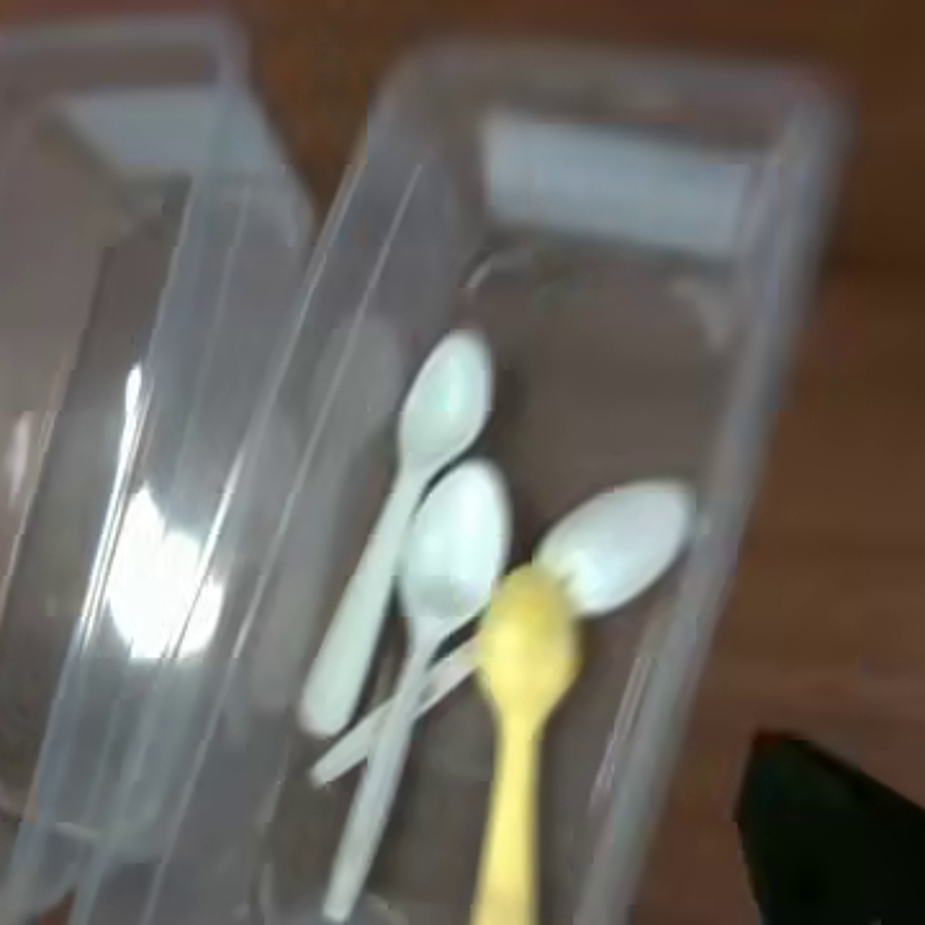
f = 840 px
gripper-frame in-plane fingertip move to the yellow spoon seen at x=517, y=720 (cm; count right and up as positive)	[5.3, -12.8]
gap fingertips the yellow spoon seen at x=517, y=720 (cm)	20.4
